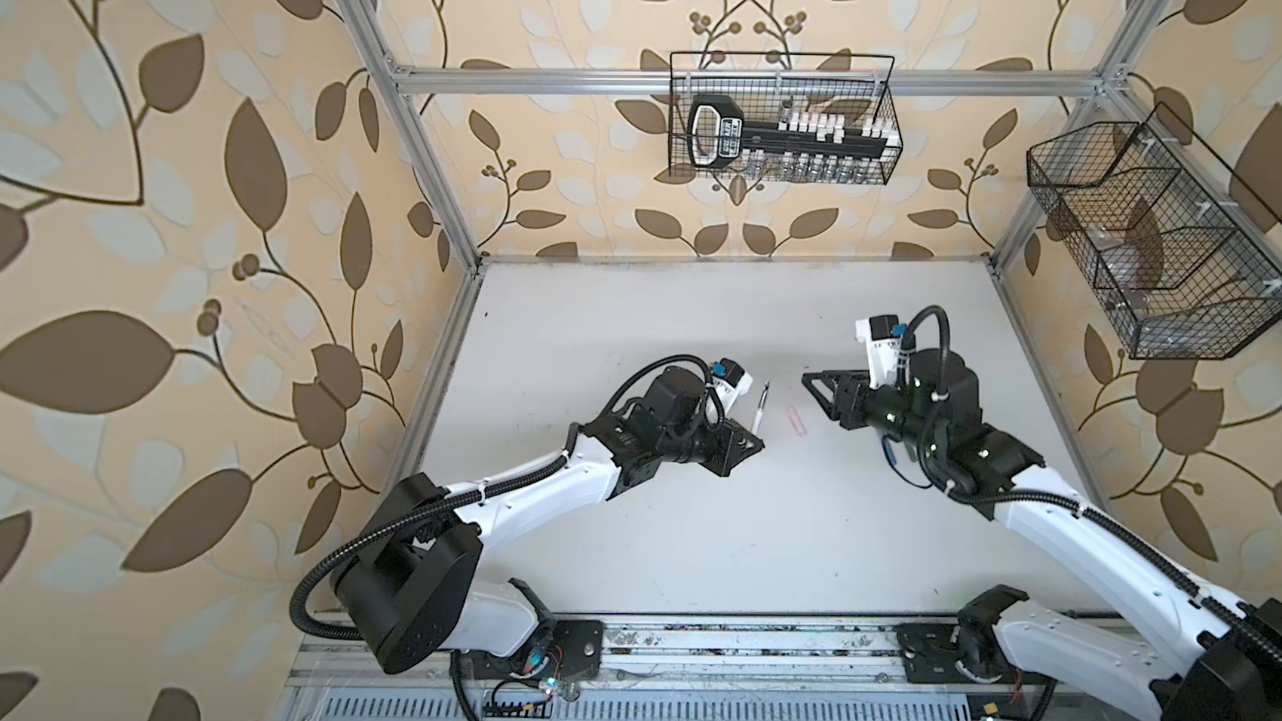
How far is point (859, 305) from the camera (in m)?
1.176
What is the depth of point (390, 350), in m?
0.968
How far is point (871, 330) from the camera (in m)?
0.699
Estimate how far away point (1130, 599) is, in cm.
45.5
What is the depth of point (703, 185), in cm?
111.8
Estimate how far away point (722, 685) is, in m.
0.728
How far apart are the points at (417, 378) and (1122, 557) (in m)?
1.094
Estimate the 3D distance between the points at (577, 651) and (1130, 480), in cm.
89.3
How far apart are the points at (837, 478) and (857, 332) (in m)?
0.306
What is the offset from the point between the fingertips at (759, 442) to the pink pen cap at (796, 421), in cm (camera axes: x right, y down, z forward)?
8.2, -0.1, 15.9
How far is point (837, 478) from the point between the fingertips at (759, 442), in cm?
17.8
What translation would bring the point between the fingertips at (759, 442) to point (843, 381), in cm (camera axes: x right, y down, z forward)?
9.4, -10.1, -11.4
